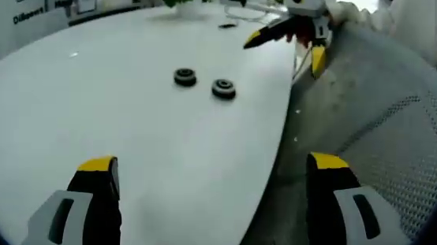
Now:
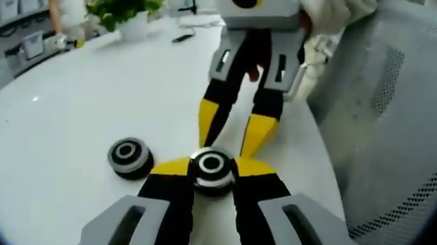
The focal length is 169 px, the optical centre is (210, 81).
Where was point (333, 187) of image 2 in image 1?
[283, 119]
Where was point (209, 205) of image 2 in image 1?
[218, 101]
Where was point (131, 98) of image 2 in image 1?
[186, 54]
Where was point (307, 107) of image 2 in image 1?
[290, 85]
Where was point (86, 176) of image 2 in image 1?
[155, 82]
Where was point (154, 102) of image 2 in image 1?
[201, 59]
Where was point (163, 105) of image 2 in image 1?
[206, 61]
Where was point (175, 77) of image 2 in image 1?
[216, 50]
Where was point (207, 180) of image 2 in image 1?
[221, 88]
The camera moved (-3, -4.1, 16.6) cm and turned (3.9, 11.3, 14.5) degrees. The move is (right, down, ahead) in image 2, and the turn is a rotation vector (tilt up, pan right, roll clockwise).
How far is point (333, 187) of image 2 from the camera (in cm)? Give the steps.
In image 1: (283, 119)
Lens distortion: too large to triangulate
Depth ≈ 9.8 cm
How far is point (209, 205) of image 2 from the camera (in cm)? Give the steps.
In image 1: (218, 101)
Lens distortion: too large to triangulate
Depth ≈ 10.5 cm
